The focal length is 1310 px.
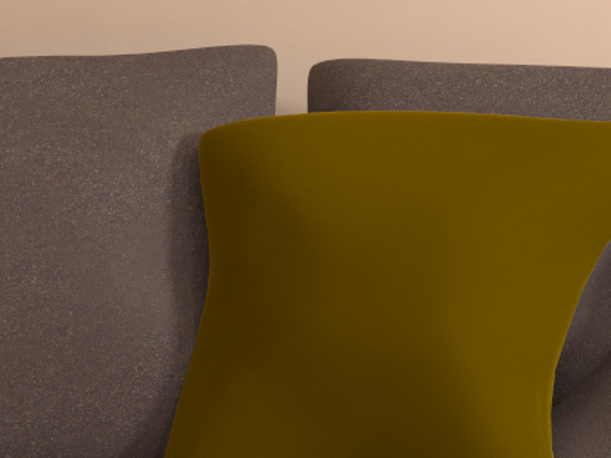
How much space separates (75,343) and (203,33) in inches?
32.7

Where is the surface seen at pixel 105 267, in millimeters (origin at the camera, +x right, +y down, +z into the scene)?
(-280, 53, 1812)

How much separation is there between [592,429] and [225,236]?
0.54m

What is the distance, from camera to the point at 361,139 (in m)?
1.78

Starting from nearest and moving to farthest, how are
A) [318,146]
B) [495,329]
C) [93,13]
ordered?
[495,329] → [318,146] → [93,13]

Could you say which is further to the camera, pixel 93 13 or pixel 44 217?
pixel 93 13

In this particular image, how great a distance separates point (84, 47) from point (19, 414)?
2.77ft

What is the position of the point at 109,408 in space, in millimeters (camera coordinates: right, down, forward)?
(-276, 253, 1828)

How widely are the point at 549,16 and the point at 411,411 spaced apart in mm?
1137

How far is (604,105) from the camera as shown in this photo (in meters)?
1.92

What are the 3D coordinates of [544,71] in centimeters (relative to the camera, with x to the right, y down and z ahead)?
(36, -24, 201)

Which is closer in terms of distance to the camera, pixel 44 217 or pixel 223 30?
pixel 44 217

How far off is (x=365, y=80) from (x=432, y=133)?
1.16 ft

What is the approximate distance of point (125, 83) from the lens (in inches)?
77.2

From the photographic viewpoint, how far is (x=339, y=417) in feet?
5.45

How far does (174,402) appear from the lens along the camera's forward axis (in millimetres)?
1832

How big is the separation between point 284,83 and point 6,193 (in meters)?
0.79

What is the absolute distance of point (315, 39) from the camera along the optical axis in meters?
2.46

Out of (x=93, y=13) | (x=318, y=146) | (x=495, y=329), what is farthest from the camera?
(x=93, y=13)

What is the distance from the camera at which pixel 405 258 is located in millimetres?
1632

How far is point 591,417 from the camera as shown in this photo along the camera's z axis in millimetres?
1691

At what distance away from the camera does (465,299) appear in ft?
5.27

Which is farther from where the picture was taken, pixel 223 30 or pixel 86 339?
pixel 223 30
